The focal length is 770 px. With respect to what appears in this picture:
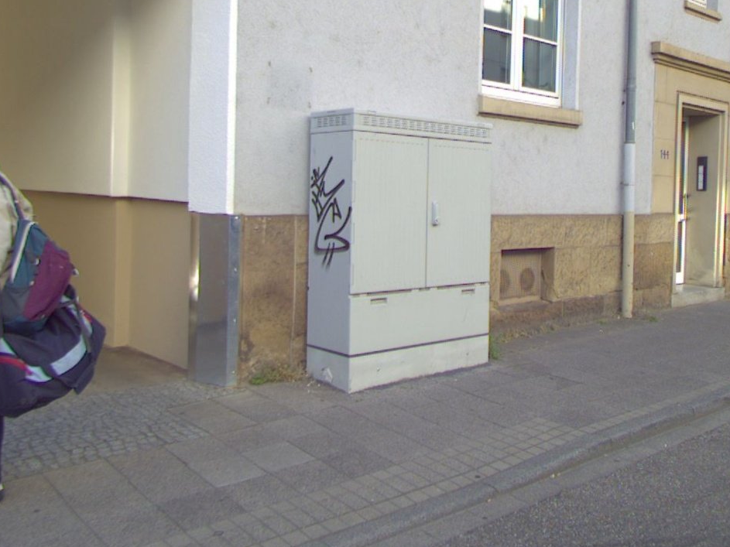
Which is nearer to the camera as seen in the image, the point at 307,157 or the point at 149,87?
the point at 307,157

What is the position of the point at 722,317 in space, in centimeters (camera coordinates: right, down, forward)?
(391, 47, 822)

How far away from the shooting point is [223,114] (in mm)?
5132

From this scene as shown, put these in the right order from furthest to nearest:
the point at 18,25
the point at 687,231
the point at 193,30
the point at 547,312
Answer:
the point at 687,231
the point at 18,25
the point at 547,312
the point at 193,30

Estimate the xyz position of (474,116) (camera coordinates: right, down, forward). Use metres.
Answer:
(0.96, -1.31, 6.55)

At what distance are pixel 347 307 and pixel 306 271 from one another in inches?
19.3

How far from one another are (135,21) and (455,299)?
3.32 meters

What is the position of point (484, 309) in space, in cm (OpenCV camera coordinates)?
(107, 30, 682)

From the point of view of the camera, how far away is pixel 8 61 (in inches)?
328

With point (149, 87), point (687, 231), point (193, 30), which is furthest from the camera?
point (687, 231)

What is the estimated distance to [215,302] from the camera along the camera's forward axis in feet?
17.3

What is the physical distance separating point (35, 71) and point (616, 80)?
592cm

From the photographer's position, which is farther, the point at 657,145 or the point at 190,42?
the point at 657,145

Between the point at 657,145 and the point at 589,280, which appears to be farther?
the point at 657,145

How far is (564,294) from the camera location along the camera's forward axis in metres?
7.57

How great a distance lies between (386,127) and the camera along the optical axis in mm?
5214

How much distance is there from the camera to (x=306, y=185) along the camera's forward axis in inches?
219

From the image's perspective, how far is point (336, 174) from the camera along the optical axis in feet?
17.3

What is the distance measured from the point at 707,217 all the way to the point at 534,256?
377 centimetres

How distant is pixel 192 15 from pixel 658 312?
5.81 m

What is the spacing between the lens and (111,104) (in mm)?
6256

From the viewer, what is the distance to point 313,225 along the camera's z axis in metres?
5.49

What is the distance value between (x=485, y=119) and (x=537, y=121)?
0.74 metres
